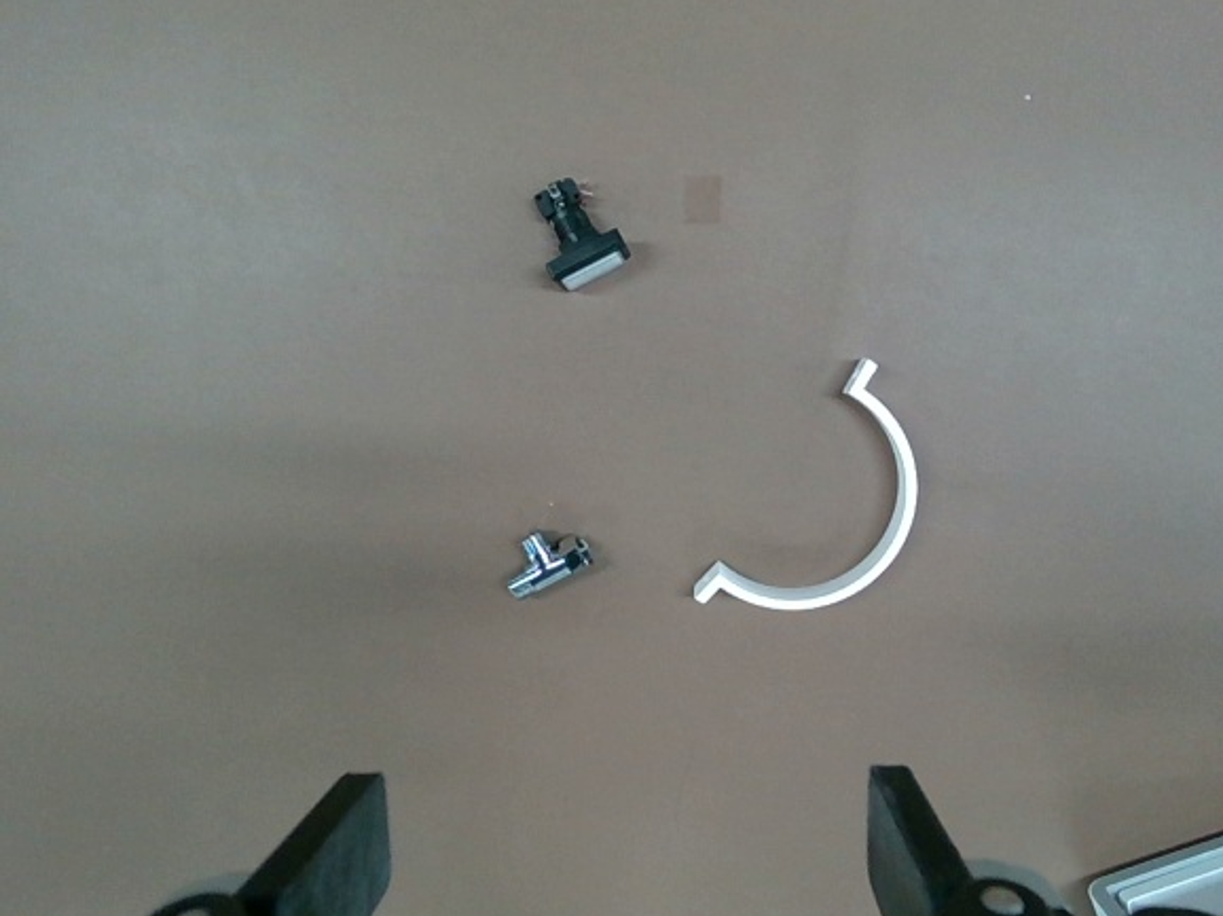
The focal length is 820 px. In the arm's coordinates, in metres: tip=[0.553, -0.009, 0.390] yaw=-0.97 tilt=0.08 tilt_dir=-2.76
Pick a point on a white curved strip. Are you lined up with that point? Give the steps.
White curved strip: pixel (783, 597)
Where the gripper would land: (679, 471)
Offset right in the image: about 0.070 m
Offset up in the image: about -0.085 m
Image right, in the arm's axes = (cos(yaw), sin(yaw)) = (cos(-0.97), sin(-0.97)) = (0.565, -0.825)
Image up, in the arm's axes = (-sin(yaw), cos(yaw)) = (0.825, 0.565)
Move = offset right * image right + offset up * image up = 0.070 * (0.565, -0.825) + (-0.085) * (0.825, 0.565) = (-0.031, -0.106) m
Target = tip + move = (0.553, -0.009) + (-0.031, -0.106) = (0.522, -0.115) m
Distance to move = sqrt((-0.031)^2 + (-0.106)^2) = 0.110 m
Lined up (within 0.02 m)? 0.110 >= 0.02, so no
